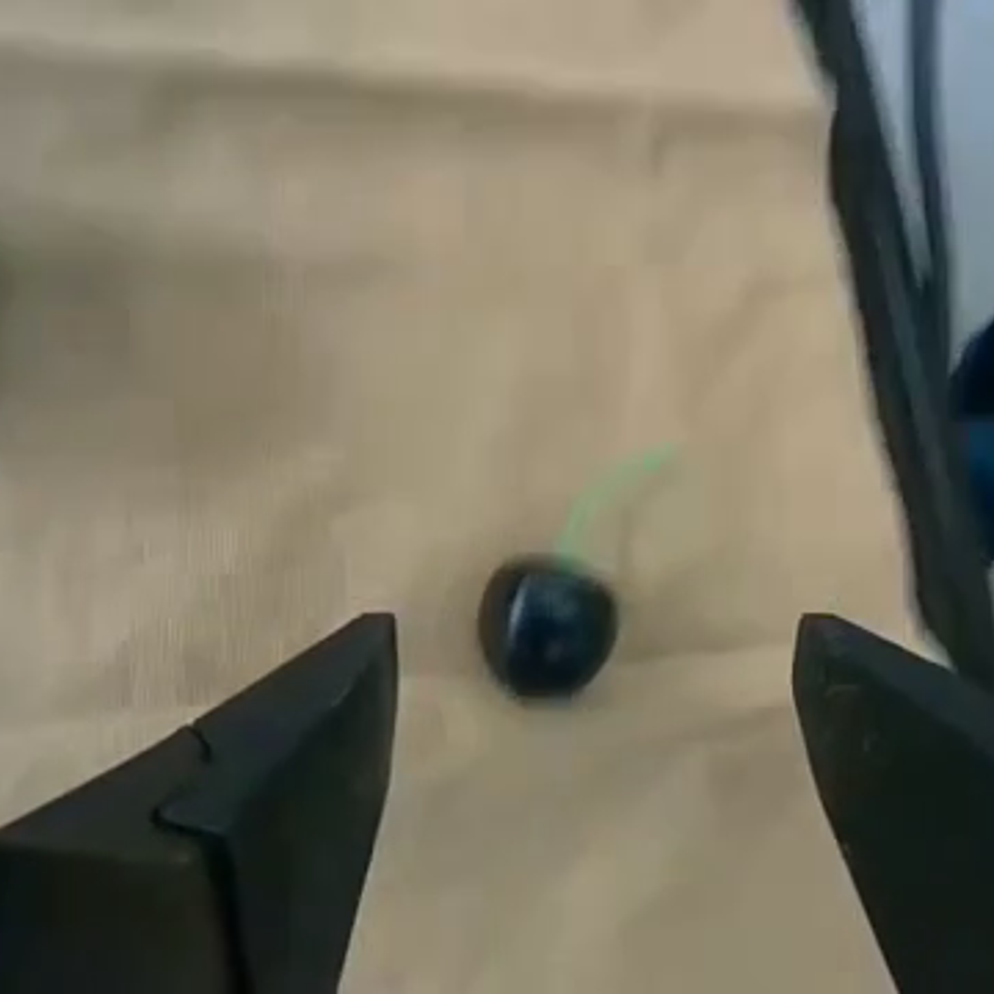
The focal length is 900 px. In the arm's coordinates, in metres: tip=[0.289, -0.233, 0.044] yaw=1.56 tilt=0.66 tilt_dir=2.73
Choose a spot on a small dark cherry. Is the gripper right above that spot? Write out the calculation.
Small dark cherry: at (548, 628)
Where the gripper would land: (520, 680)
Offset right in the image: about 0.003 m
Offset up in the image: about 0.008 m
Image right, in the arm's axes = (cos(yaw), sin(yaw)) = (cos(1.56), sin(1.56)) = (0.011, 1.000)
Image up, in the arm's axes = (-sin(yaw), cos(yaw)) = (-1.000, 0.011)
Move = offset right * image right + offset up * image up = 0.003 * (0.011, 1.000) + 0.008 * (-1.000, 0.011) = (-0.008, 0.003) m
Goal = tip + move = (0.289, -0.233) + (-0.008, 0.003) = (0.281, -0.230) m
Length of the move = sqrt((-0.008)^2 + 0.003^2) = 0.009 m
Lined up (within 0.02 m)? 0.009 < 0.02, so yes
